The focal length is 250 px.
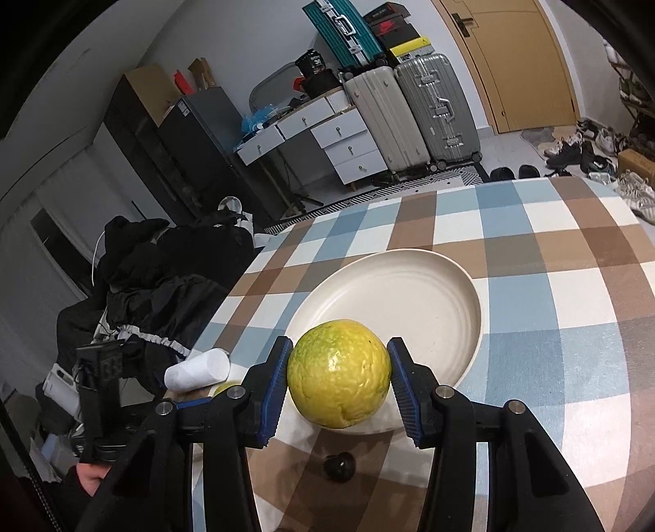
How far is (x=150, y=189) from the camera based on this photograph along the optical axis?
2219mm

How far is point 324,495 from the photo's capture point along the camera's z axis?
5.98 inches

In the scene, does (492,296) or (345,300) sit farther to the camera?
(345,300)

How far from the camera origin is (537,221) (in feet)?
0.778

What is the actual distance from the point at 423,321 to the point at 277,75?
7.514 ft

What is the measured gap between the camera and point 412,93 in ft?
3.881

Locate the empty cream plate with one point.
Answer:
(429, 303)

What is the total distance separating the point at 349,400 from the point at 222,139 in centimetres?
227.0

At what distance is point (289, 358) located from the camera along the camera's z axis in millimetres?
108

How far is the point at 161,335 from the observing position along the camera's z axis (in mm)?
601

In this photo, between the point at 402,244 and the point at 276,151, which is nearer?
the point at 402,244

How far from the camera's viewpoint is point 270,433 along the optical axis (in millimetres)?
68

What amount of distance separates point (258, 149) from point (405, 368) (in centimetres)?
204.2

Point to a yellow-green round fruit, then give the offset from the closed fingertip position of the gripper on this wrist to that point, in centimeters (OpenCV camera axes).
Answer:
[338,375], offset (-0.1, 0.0, -3.5)

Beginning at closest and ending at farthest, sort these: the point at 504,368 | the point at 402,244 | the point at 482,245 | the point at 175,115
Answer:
the point at 504,368, the point at 482,245, the point at 402,244, the point at 175,115

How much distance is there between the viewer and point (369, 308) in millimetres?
278

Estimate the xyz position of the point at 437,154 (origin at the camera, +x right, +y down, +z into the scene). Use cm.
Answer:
(66.3, -87.2, 145.4)

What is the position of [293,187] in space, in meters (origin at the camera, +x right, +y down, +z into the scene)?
(-0.441, -0.914, 2.264)

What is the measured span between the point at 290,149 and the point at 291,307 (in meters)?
2.063
